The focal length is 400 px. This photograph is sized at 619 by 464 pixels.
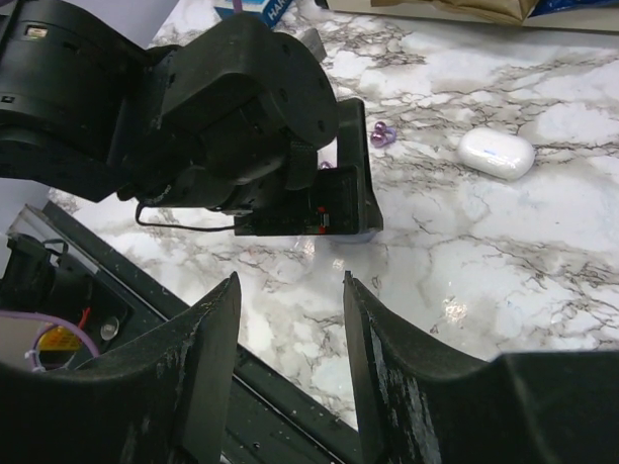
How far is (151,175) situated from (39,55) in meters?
0.07

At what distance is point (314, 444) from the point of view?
13.81 inches

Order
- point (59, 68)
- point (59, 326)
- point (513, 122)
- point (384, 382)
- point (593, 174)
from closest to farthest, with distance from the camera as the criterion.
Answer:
1. point (384, 382)
2. point (59, 68)
3. point (593, 174)
4. point (513, 122)
5. point (59, 326)

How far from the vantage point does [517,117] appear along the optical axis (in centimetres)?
38.4

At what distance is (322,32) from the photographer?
1.807ft

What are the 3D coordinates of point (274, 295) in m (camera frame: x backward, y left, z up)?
(-0.423, 0.037, -0.068)

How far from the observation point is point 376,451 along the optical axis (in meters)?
0.09

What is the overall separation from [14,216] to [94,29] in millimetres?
681

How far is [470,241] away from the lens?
35.8 cm

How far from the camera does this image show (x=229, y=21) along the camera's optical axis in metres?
0.17

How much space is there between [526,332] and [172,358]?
312 mm

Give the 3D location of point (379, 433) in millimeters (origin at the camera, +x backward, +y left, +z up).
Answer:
(-82, -15, -42)

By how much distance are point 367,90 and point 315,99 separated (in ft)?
1.02

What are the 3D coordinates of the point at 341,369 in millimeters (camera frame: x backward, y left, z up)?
(-364, -29, -127)

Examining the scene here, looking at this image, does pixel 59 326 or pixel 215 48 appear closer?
pixel 215 48

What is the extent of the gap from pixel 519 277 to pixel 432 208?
99mm

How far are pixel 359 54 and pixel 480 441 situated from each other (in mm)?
528

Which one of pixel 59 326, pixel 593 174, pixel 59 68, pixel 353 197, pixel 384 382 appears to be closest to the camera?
pixel 384 382

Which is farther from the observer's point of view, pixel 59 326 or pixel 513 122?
pixel 59 326

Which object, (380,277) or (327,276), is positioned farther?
(327,276)

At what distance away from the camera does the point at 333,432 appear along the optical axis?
0.35 m

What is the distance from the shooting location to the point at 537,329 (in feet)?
1.02

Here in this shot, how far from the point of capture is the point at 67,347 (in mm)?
526
